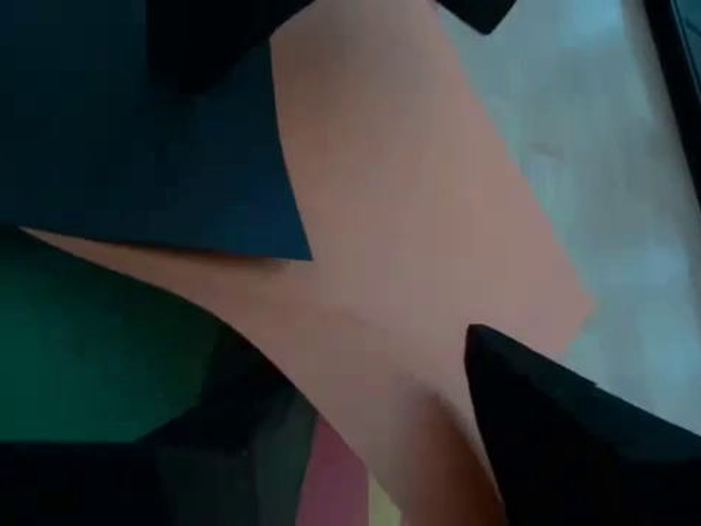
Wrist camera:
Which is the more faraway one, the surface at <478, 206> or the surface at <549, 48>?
The surface at <549, 48> sits farther back.
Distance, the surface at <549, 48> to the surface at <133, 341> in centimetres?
Around 32.0 cm, point to point.
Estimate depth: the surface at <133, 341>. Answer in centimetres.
13.0 cm or so.
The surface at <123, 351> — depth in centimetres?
The depth is 12.8 cm.
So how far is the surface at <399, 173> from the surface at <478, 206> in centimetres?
Straight line: 4.8 cm.
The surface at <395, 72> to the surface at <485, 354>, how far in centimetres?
Just about 16.9 cm.
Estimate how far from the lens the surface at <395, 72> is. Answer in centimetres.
Its depth is about 22.1 cm.
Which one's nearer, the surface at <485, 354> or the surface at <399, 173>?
The surface at <485, 354> is closest.
